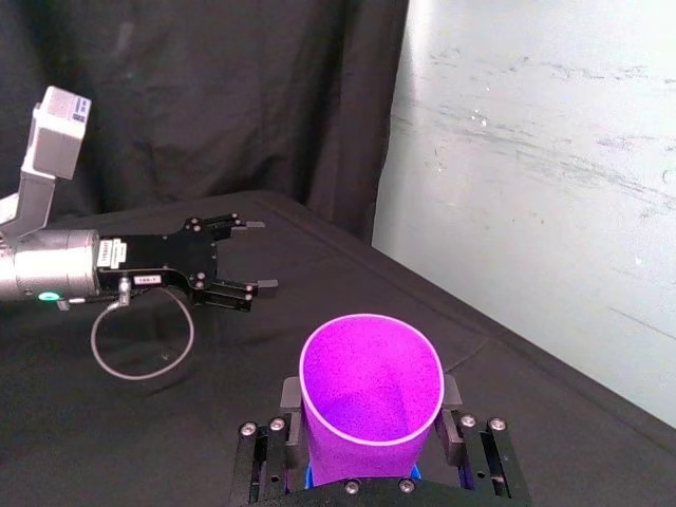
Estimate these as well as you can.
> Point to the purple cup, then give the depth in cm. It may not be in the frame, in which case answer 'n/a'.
[369, 396], 20 cm
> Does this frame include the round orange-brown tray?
no
